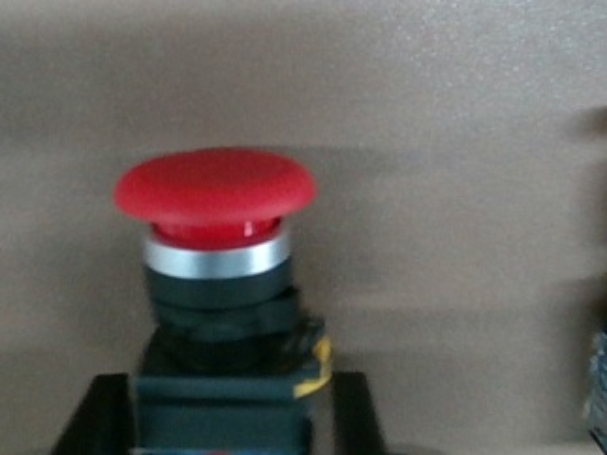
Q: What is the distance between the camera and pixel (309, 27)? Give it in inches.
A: Approximately 5.9in.
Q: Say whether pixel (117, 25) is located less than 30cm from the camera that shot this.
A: Yes.
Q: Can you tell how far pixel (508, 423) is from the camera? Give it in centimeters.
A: Approximately 17.4cm.
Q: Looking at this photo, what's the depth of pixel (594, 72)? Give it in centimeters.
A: Approximately 15.2cm.
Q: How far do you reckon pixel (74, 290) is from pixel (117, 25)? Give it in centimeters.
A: Approximately 6.0cm.
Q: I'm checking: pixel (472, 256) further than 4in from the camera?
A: Yes.
